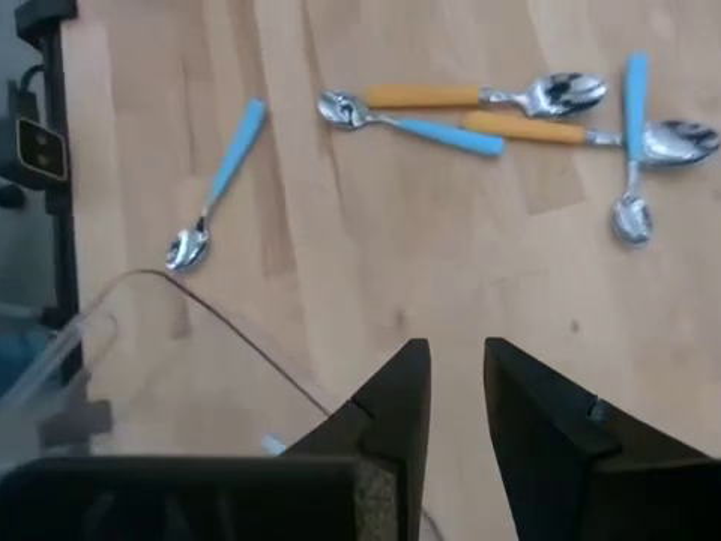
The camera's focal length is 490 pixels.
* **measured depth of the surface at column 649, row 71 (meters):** 0.37
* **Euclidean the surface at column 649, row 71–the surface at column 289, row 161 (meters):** 0.30
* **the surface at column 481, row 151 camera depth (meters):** 0.38
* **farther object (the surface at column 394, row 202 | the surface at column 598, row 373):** surface at column 394, row 202
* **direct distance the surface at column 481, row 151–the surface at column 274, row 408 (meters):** 0.26
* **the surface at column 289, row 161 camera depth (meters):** 0.41
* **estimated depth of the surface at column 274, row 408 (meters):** 0.38
